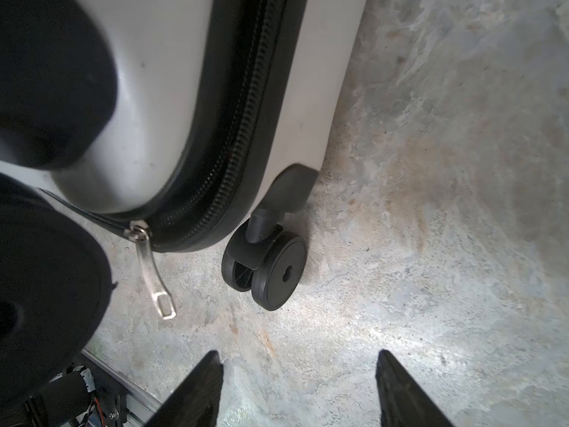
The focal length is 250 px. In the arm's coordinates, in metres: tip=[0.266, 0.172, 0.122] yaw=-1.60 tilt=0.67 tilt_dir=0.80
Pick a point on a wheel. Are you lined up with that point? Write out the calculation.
Wheel: at (277, 274)
Where the gripper would land if it went straight down: (362, 289)
Gap right in the image ≈ -0.050 m
Gap up in the image ≈ 0.014 m
Image right, in the arm's axes = (cos(yaw), sin(yaw)) = (cos(-1.60), sin(-1.60)) = (-0.029, -1.000)
Image up, in the arm's axes = (-sin(yaw), cos(yaw)) = (1.000, -0.029)
Move = gap right · image right + gap up · image up = -0.050 · (-0.029, -1.000) + 0.014 · (1.000, -0.029) = (0.015, 0.050) m
New position = tip + move = (0.266, 0.172) + (0.015, 0.050) = (0.281, 0.222) m
Distance to move = √(0.015² + 0.050²) = 0.052 m
Lined up (within 0.02 m)? 0.052 ≥ 0.02, so no
